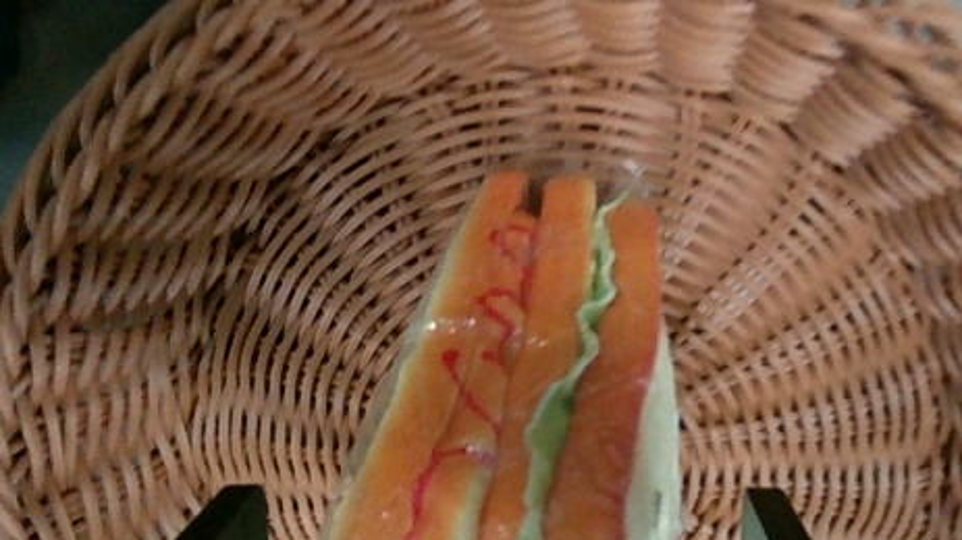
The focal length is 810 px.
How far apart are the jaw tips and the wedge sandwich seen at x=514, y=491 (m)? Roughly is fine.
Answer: 0.04
